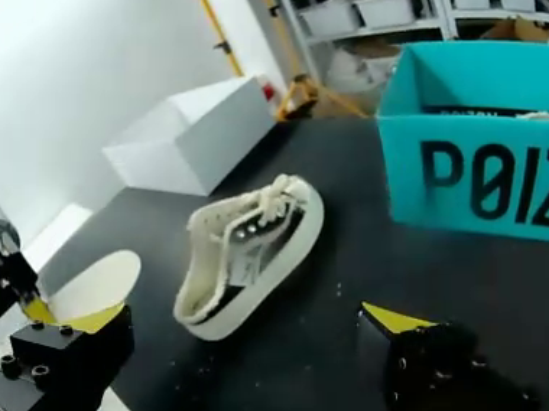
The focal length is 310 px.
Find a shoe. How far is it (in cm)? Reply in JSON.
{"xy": [252, 237], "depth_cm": 35.4}
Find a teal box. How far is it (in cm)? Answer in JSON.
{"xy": [486, 150], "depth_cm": 22.6}
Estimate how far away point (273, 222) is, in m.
0.376
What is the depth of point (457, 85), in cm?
41.4
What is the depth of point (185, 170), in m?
0.603
